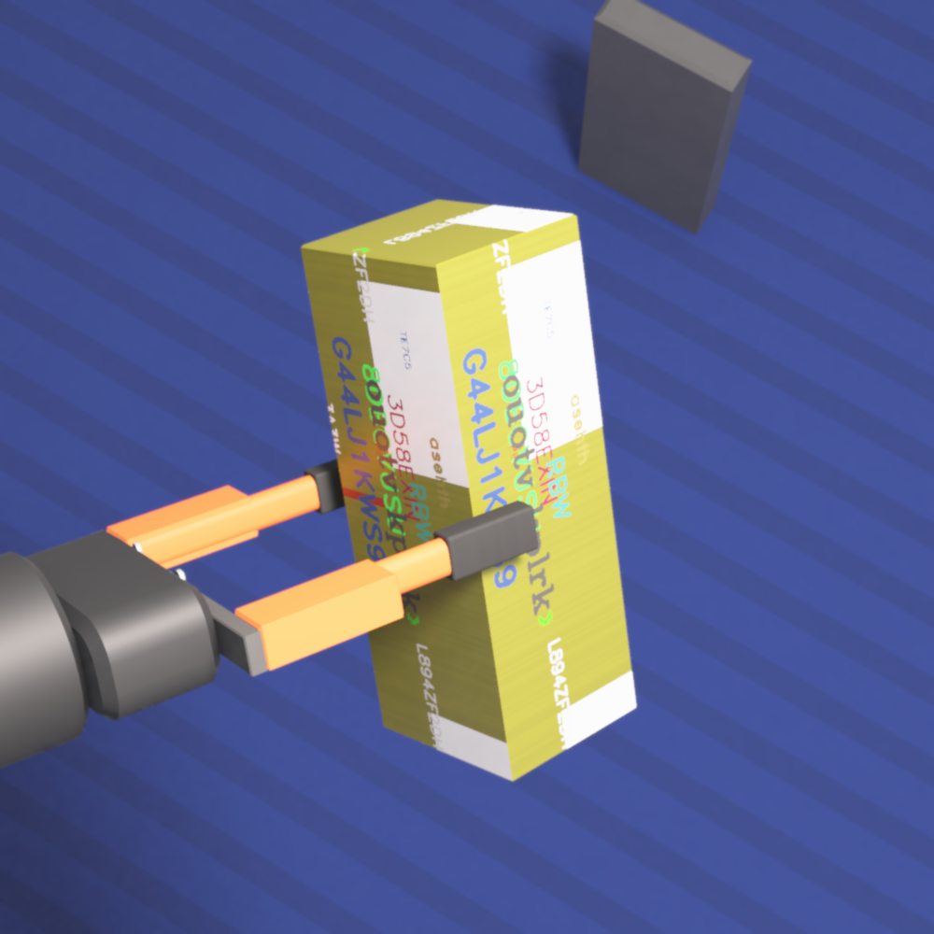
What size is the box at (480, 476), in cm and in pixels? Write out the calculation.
True span ~ 20.7 cm
Edge pixels: (433, 201), (531, 769)
Apparent span = sqrt((531 - 433)**2 + (769 - 201)**2) = 576 px
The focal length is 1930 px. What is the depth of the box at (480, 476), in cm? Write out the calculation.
Depth = focal length * true span / apparent span = 1930 * 20.7 / 576 = 69.4 cm
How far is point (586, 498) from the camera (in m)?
0.686
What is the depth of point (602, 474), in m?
0.689
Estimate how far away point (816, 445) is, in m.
1.673
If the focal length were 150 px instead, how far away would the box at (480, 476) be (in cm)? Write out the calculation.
Depth = focal length * true span / apparent span = 150 * 20.7 / 576 = 5.4 cm
